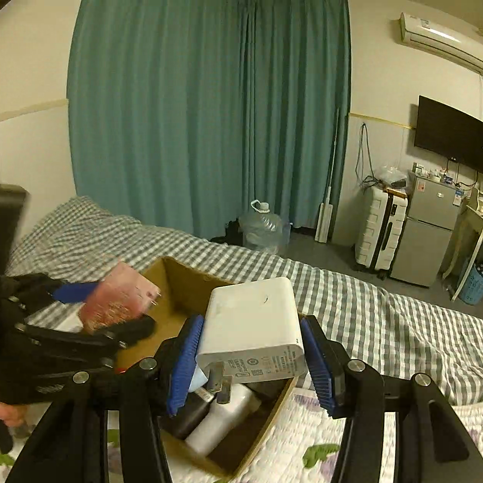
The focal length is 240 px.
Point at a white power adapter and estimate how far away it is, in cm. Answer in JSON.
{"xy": [251, 331], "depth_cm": 10.7}
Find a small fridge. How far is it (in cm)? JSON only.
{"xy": [434, 203], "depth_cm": 123.1}
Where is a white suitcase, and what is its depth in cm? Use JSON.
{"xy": [383, 213], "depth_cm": 141.0}
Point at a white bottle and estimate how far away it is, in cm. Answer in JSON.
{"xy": [224, 418], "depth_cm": 21.9}
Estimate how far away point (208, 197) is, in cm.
177.5
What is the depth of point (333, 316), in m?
0.365
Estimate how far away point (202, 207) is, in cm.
174.6
